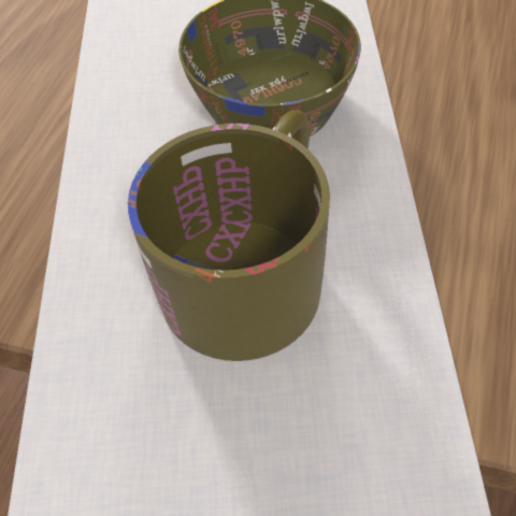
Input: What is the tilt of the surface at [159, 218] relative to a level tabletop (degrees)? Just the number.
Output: 89
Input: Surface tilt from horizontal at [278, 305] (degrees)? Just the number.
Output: 89
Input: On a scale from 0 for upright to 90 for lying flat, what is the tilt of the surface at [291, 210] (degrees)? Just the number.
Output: 1
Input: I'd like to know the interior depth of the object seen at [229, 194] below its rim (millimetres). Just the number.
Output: 68
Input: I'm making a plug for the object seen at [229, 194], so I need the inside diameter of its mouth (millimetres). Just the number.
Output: 79
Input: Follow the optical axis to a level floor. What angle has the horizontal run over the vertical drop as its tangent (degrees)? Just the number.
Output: 35
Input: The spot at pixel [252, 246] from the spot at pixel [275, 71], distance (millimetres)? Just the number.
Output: 140
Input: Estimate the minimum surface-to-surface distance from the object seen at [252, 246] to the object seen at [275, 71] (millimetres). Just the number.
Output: 15
